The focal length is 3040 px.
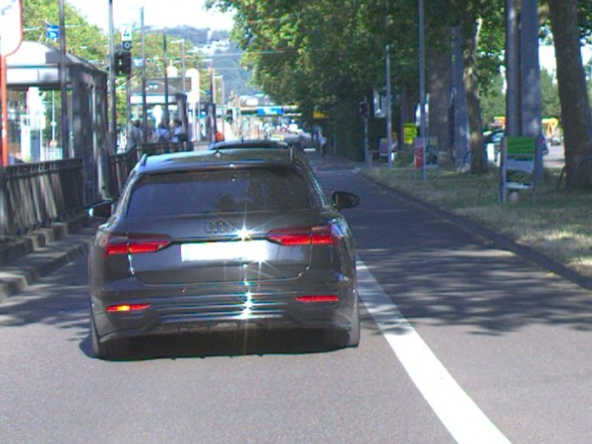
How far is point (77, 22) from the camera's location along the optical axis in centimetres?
5174

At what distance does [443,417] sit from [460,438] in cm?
118

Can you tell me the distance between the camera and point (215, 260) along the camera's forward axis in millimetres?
19948

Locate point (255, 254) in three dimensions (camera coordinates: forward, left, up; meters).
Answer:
(20.14, 0.27, -0.22)

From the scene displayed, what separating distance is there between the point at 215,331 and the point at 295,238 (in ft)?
2.63

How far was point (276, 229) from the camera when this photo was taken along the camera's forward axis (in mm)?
19828

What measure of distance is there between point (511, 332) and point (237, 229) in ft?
12.0

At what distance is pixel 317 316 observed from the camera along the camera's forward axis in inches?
785

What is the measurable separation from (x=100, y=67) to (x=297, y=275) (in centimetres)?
3315

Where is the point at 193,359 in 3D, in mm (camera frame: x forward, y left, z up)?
(21054, 709, -944)

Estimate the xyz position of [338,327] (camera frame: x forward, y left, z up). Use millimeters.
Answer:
(20009, -281, -688)

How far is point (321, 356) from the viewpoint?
2113cm

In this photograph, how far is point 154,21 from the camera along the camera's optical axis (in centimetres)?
7487

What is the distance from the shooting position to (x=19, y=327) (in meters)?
26.4

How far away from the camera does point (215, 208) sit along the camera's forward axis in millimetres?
19975

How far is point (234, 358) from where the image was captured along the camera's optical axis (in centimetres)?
2090
